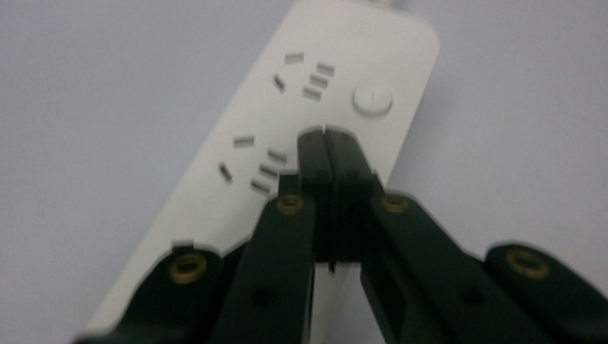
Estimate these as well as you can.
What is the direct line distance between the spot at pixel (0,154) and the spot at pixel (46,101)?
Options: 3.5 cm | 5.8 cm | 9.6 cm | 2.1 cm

3.5 cm

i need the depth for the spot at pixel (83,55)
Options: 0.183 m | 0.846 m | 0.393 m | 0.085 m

0.183 m

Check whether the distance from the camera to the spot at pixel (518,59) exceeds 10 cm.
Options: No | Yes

Yes

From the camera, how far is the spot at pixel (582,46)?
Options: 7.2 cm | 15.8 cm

15.8 cm

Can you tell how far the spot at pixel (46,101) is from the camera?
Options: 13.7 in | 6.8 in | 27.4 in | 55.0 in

6.8 in

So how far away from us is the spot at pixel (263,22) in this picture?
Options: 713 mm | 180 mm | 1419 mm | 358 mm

180 mm

